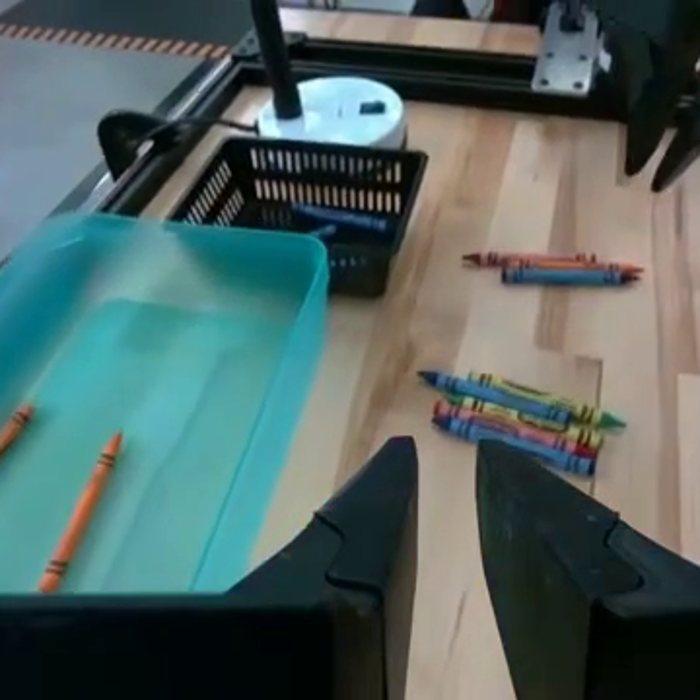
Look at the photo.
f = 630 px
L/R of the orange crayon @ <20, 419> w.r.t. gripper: left
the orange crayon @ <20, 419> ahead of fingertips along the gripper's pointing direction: 23.2 cm
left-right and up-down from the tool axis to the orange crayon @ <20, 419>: left by 22.6 cm, down by 10.3 cm
